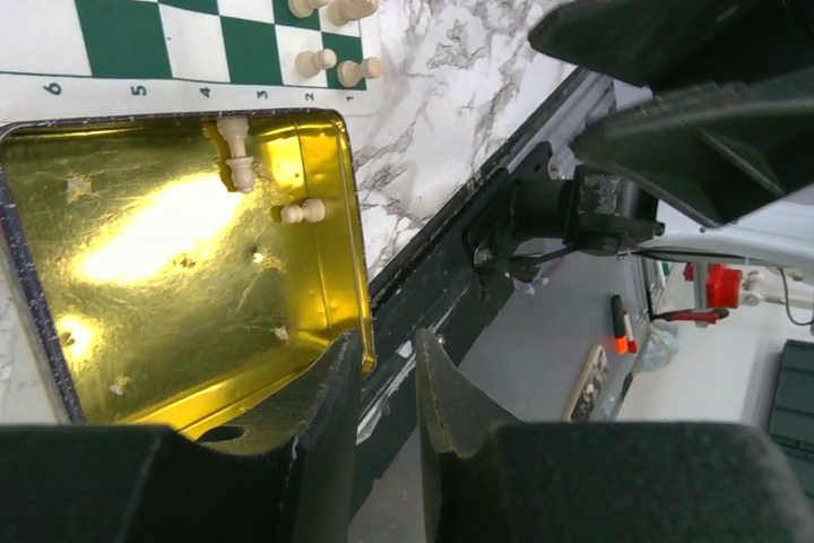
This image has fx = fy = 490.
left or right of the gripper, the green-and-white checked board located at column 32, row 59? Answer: Left for the green-and-white checked board located at column 32, row 59.
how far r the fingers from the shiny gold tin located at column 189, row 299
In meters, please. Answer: The fingertips are 0.177 meters from the shiny gold tin located at column 189, row 299.
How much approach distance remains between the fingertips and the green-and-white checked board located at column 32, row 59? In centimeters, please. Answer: The green-and-white checked board located at column 32, row 59: 13.3 centimeters.
